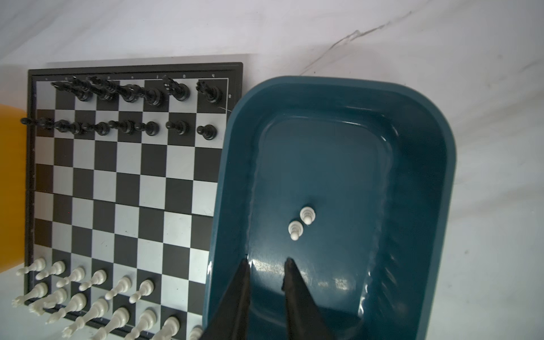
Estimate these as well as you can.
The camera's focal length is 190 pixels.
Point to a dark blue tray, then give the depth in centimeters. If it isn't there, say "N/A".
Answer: (339, 94), 15cm
